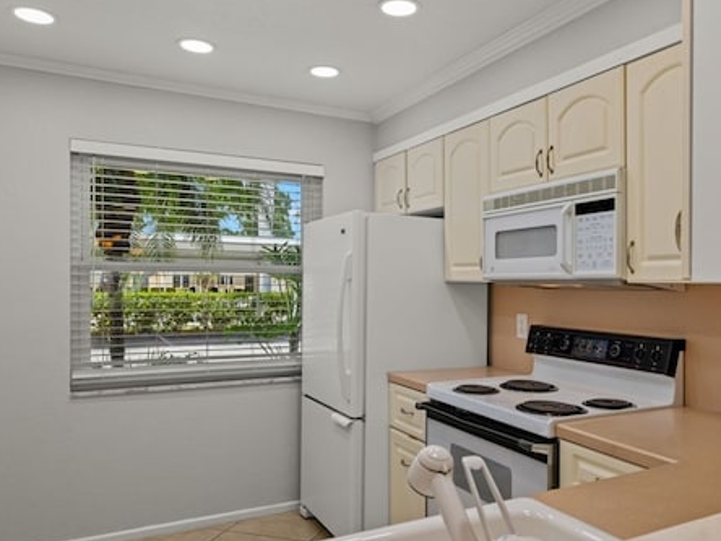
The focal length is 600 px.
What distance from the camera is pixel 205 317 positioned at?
3.47m

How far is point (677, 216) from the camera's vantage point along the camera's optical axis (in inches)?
73.2

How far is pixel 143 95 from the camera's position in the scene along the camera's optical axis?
3.31 m

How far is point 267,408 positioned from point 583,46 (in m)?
2.52

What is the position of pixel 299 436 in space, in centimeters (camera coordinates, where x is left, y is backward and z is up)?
(36, -359, -99)

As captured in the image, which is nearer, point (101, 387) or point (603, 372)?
point (603, 372)

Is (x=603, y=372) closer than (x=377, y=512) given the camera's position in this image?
Yes

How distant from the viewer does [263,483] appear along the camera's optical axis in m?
3.51

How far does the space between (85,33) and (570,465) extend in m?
2.65

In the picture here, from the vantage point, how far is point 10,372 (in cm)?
300

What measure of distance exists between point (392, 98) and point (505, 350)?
1600 mm

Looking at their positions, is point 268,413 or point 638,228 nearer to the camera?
point 638,228

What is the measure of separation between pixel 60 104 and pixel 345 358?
1.91 metres

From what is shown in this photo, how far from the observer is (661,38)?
1.90 metres

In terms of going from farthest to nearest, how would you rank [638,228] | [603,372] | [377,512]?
[377,512], [603,372], [638,228]

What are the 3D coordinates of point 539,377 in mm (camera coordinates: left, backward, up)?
(-840, -2730, -501)

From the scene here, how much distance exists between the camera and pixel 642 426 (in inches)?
71.5

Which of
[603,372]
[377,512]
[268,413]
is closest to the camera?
[603,372]

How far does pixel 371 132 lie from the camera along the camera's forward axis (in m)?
3.89

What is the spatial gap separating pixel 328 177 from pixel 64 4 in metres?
1.66

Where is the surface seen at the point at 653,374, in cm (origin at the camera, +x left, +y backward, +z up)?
(-111, -219, -39)

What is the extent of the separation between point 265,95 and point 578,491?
294 centimetres

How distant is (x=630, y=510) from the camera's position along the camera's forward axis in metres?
1.04
